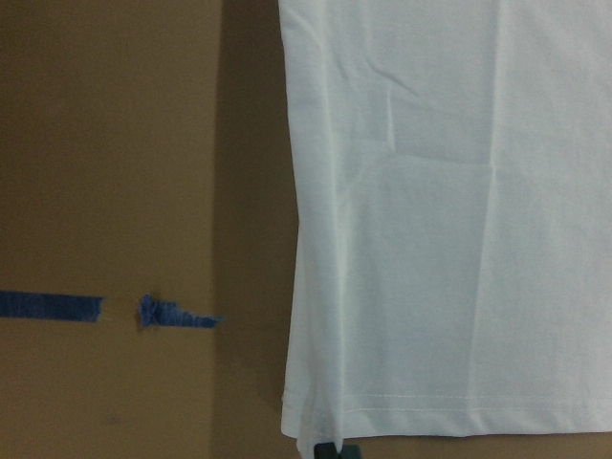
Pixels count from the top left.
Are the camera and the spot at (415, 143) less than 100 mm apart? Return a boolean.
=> False
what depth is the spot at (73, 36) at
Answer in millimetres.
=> About 178 mm.
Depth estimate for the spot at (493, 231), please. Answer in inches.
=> About 9.3 in.
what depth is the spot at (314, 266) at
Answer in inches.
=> About 6.8 in.
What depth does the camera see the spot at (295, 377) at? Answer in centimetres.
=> About 17.7 cm.
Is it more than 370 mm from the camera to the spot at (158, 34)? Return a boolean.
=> False
